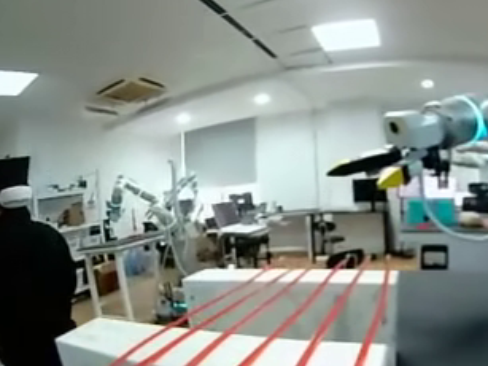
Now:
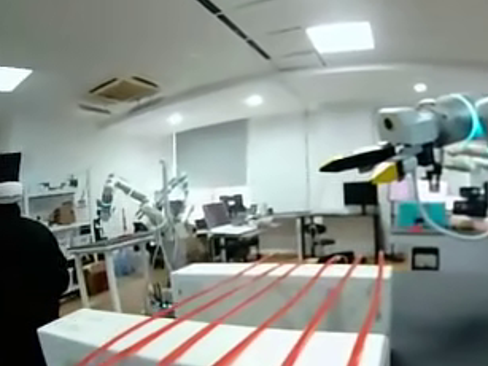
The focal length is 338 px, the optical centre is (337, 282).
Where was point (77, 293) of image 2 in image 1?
[87, 293]
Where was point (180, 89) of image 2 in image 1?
[187, 90]
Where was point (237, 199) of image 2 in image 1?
[247, 198]
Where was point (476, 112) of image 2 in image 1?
[481, 114]
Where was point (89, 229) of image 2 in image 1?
[99, 230]
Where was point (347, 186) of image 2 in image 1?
[356, 183]
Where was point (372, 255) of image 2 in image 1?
[381, 253]
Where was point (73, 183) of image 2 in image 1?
[82, 184]
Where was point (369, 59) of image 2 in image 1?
[375, 56]
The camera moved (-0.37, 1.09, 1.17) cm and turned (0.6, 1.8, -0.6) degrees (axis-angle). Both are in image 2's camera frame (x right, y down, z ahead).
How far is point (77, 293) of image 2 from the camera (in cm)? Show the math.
In image 1: (87, 293)
Lens distortion: too large to triangulate
Depth ≈ 353.7 cm
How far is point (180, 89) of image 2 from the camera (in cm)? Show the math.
In image 1: (187, 90)
Lens distortion: too large to triangulate
Depth ≈ 352.7 cm
